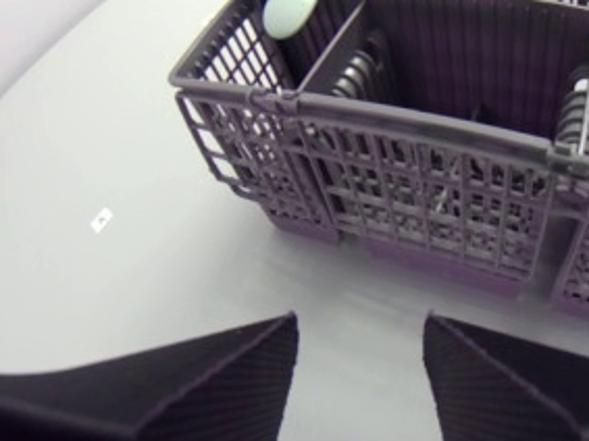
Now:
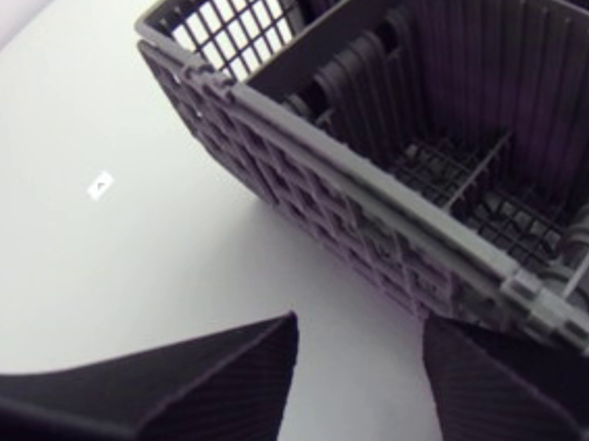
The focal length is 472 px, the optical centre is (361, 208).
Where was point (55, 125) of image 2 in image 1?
[59, 165]
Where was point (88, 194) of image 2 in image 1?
[91, 228]
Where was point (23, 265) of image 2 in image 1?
[34, 290]
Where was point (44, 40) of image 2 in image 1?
[46, 85]
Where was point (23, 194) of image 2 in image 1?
[32, 227]
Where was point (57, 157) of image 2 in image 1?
[62, 193]
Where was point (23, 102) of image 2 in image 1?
[29, 144]
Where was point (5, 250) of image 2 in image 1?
[17, 277]
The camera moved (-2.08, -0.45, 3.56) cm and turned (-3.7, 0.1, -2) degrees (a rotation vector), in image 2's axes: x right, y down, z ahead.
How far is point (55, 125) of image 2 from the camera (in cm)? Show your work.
In image 1: (59, 165)
Lens distortion: too large to triangulate
Estimated depth ~ 32.1 cm
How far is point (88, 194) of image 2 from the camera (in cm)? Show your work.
In image 1: (91, 228)
Lens distortion: too large to triangulate
Estimated depth ~ 27.3 cm
